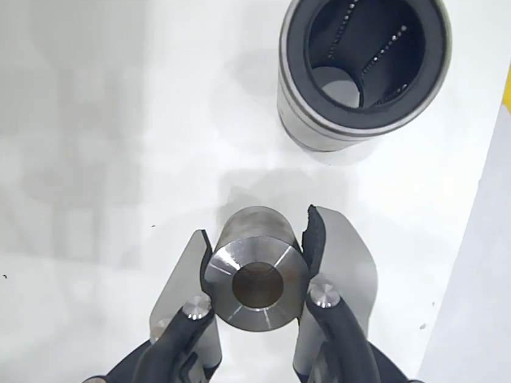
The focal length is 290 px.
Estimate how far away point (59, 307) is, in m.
0.183
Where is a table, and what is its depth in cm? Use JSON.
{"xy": [70, 105], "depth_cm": 15.7}
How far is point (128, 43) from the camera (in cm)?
14.9
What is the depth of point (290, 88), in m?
0.086
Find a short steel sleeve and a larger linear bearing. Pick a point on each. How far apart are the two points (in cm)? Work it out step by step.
Short steel sleeve: at (254, 284), depth ≈ 9.8 cm
Larger linear bearing: at (363, 76), depth ≈ 13.3 cm
Gap across the image ≈ 10.3 cm
Depth gap = 13.3 − 9.8 = 3.5 cm
Straight-line distance = √(gap across the image² + depth gap²) = √(10.3² + 3.5²) = 10.9 cm
